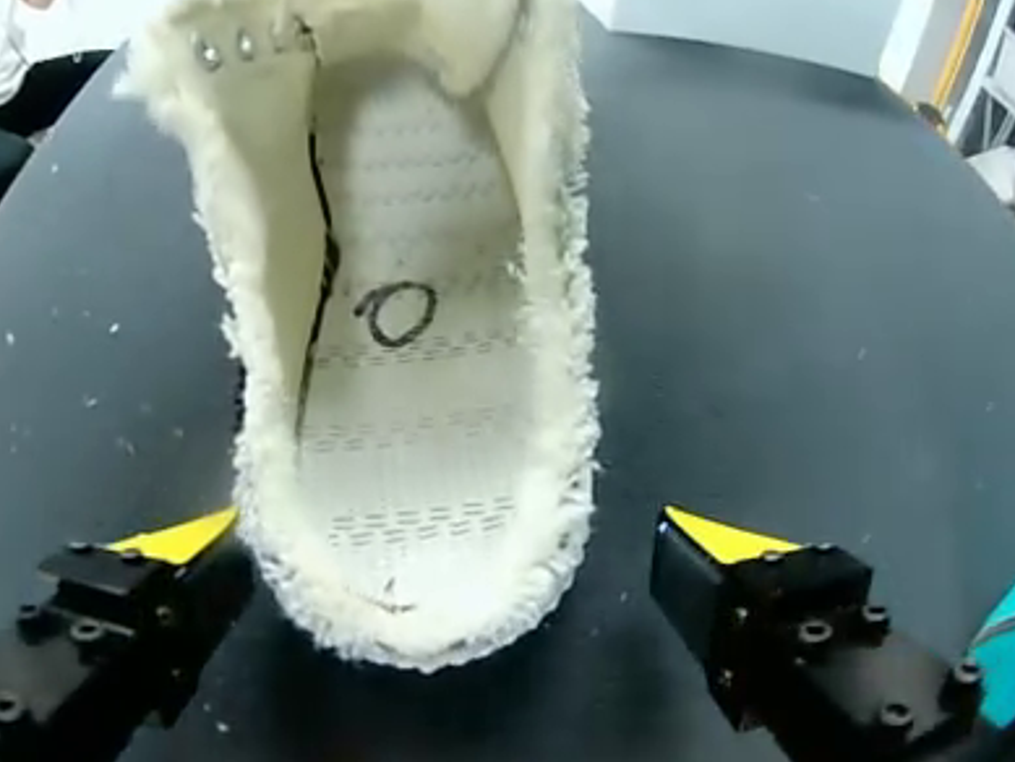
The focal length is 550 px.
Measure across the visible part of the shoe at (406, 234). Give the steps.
True size ~ 6.9 cm
Edge pixels: (223, 283), (584, 187)
Size in pixels = sqrt((584 - 223)**2 + (283 - 187)**2) = 374 px
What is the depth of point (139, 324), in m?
0.163
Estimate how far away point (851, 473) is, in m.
0.134
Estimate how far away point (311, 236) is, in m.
0.156
